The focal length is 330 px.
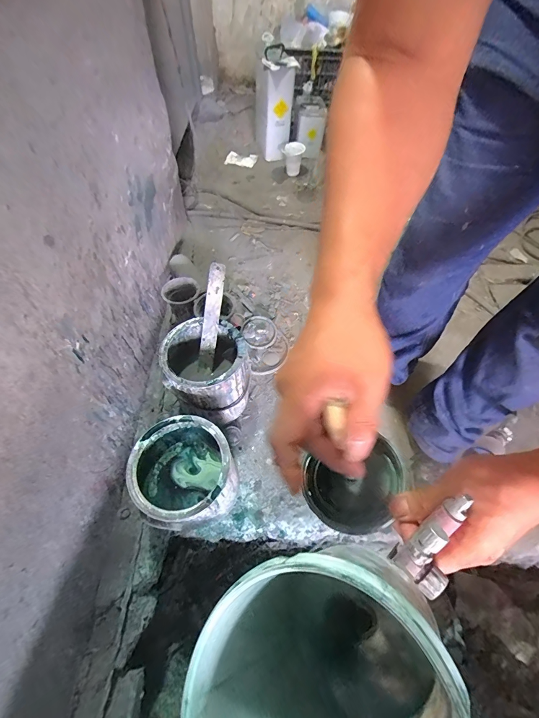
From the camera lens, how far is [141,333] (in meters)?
0.772

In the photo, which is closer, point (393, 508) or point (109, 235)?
point (393, 508)

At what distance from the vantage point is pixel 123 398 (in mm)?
685

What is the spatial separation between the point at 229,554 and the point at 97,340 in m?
0.607

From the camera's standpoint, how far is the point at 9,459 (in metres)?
0.377

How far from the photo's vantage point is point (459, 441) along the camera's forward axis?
2.097ft

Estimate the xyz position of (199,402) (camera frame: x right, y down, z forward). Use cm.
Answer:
(-13.8, 8.6, 64.6)

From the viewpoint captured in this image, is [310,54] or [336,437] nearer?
[336,437]

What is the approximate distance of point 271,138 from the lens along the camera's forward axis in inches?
54.13

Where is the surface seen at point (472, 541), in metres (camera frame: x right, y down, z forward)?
(0.148, 0.133, 0.240)

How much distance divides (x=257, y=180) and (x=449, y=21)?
128.3 centimetres

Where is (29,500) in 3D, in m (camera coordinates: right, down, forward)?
(-0.302, 0.179, 0.414)

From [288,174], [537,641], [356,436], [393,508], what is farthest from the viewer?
[288,174]

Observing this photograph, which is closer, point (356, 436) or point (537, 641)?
point (356, 436)

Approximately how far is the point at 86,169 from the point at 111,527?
2.112ft

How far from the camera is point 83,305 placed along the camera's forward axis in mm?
522

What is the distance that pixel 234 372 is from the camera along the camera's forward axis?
0.621m

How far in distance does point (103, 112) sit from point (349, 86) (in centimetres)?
50.6

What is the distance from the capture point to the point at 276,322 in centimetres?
92.5

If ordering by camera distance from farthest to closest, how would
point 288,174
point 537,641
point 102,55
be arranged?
point 288,174 → point 537,641 → point 102,55

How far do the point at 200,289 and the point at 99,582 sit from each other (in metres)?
0.630

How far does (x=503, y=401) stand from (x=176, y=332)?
0.608m

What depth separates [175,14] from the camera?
1357 millimetres
